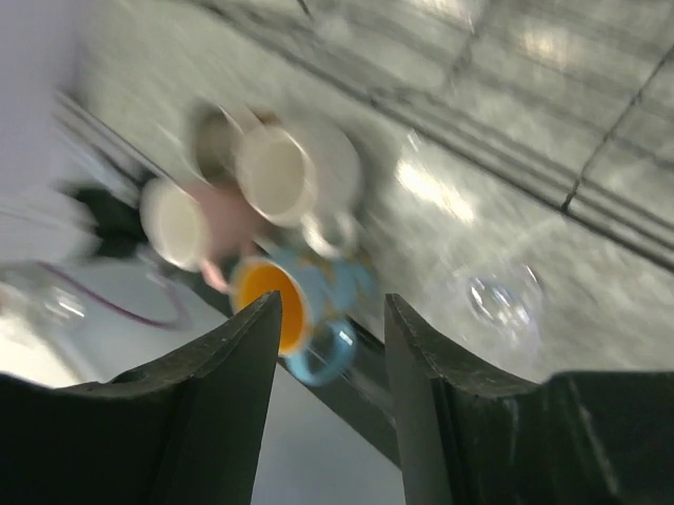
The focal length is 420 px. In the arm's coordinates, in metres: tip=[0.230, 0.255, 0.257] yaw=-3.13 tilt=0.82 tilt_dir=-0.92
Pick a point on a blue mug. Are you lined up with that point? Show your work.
Blue mug: at (319, 288)
Going straight down, the gripper lands at: (498, 212)
Offset right in the picture ≈ -0.116 m
Offset up in the picture ≈ -0.061 m
Picture right, in the arm's axes = (cos(yaw), sin(yaw)) = (cos(-3.13), sin(-3.13)) = (-1.000, -0.012)
Picture up, in the arm's axes = (-sin(yaw), cos(yaw)) = (0.012, -1.000)
Move = offset right × picture right + offset up × picture up = -0.116 × (-1.000, -0.012) + (-0.061) × (0.012, -1.000) = (0.115, 0.062) m
Target = tip + move = (0.230, 0.255) + (0.115, 0.062) = (0.345, 0.317) m
Length of the move = √(0.115² + 0.062²) = 0.131 m
Lined up (within 0.02 m)? 0.131 ≥ 0.02, so no
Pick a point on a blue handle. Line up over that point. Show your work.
Blue handle: at (340, 358)
Going straight down, the gripper lands at: (498, 212)
Offset right in the picture ≈ -0.129 m
Offset up in the picture ≈ -0.150 m
Picture right, in the arm's axes = (cos(yaw), sin(yaw)) = (cos(-3.13), sin(-3.13)) = (-1.000, -0.012)
Picture up, in the arm's axes = (-sin(yaw), cos(yaw)) = (0.012, -1.000)
Move = offset right × picture right + offset up × picture up = -0.129 × (-1.000, -0.012) + (-0.150) × (0.012, -1.000) = (0.127, 0.152) m
Target = tip + move = (0.230, 0.255) + (0.127, 0.152) = (0.357, 0.407) m
Length of the move = √(0.127² + 0.152²) = 0.198 m
Lined up before moving (within 0.02 m)? 0.198 ≥ 0.02, so no
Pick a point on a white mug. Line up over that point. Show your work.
White mug: at (279, 160)
Going straight down, the gripper lands at: (498, 212)
Offset right in the picture ≈ -0.190 m
Offset up in the picture ≈ 0.042 m
Picture right, in the arm's axes = (cos(yaw), sin(yaw)) = (cos(-3.13), sin(-3.13)) = (-1.000, -0.012)
Picture up, in the arm's axes = (-sin(yaw), cos(yaw)) = (0.012, -1.000)
Move = offset right × picture right + offset up × picture up = -0.190 × (-1.000, -0.012) + 0.042 × (0.012, -1.000) = (0.191, -0.040) m
Target = tip + move = (0.230, 0.255) + (0.191, -0.040) = (0.421, 0.215) m
Length of the move = √(0.191² + (-0.040)²) = 0.195 m
Lined up before moving (within 0.02 m)? 0.195 ≥ 0.02, so no
